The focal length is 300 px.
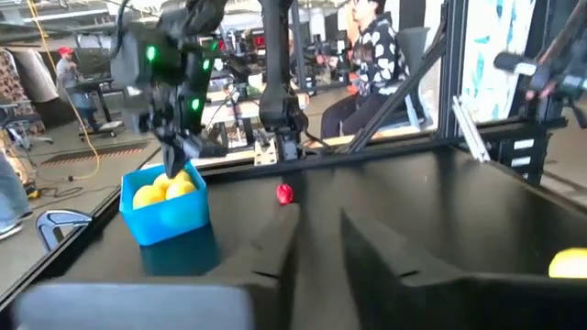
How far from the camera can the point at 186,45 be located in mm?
392

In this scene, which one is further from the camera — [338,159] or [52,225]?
[338,159]

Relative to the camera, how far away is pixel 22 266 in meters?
1.87

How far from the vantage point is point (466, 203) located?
16.98 inches

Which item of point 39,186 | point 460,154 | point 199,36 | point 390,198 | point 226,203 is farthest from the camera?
point 39,186

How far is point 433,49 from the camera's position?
58.1 centimetres

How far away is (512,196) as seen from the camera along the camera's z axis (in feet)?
1.42

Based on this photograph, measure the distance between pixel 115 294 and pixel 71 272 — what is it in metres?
0.47

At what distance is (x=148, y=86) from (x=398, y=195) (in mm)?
394

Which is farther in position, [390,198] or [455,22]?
[455,22]

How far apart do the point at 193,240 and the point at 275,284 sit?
1.347 feet

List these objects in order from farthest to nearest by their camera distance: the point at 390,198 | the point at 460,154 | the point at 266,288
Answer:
1. the point at 460,154
2. the point at 390,198
3. the point at 266,288

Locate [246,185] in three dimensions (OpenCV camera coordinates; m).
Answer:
(-0.097, 0.036, 0.585)

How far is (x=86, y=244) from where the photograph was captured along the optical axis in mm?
456

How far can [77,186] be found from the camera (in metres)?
3.02

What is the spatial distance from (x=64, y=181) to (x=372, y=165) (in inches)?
147.97

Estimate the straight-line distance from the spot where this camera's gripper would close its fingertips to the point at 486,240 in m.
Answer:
0.33

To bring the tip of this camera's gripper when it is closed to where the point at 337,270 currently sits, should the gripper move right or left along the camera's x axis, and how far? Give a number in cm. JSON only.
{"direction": "right", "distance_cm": 3.8}

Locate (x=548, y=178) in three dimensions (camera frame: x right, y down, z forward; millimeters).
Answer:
(1646, 70, 1908)

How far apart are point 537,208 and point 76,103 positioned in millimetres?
5034

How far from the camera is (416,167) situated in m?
0.56

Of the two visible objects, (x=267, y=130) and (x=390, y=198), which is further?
(x=267, y=130)

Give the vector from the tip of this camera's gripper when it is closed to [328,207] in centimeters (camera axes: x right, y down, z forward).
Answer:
(4.2, 4.4, 35.9)

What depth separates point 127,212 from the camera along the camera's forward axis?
40.5cm

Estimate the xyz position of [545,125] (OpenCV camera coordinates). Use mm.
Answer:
(550, -93, 647)

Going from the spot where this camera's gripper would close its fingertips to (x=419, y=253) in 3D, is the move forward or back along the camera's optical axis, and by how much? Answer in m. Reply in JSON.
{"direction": "back", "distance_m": 0.041}

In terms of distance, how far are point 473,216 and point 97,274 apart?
504mm
